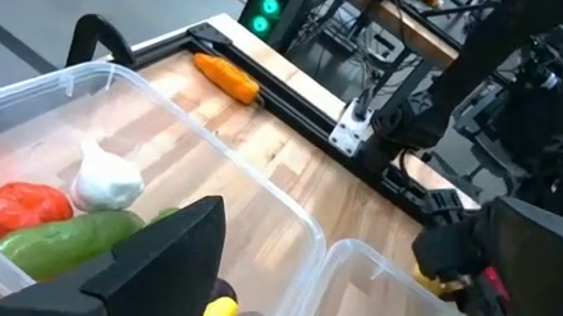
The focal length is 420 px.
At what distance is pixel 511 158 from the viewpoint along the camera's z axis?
6.128ft

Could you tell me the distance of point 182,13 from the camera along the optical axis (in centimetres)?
244.5

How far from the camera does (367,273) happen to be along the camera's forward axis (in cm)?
36.7

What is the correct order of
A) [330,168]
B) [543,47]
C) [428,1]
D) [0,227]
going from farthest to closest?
[428,1]
[543,47]
[330,168]
[0,227]

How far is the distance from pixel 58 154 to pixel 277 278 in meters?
0.273

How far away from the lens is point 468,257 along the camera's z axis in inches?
17.97

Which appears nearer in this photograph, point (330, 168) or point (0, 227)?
point (0, 227)

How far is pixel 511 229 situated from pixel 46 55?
1.985m

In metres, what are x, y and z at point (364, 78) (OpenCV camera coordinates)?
(0.571, -0.547, 2.803)

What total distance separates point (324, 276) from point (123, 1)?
2299mm

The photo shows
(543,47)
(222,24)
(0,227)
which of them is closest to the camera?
(0,227)

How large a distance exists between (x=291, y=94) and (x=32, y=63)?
139.2 cm

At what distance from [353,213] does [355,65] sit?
240.5 cm

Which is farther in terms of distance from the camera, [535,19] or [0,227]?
[535,19]

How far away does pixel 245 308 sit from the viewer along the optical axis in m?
0.437

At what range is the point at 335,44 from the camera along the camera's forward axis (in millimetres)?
2691

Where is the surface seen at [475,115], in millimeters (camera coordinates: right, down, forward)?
(968, -210, 1973)

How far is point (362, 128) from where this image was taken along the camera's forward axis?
2.483 ft

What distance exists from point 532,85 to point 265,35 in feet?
4.414

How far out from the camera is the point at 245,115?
662mm

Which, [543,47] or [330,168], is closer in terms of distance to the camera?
[330,168]

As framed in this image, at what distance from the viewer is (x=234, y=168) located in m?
0.367

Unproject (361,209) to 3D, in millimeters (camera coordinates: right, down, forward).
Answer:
(126, 79, 640)
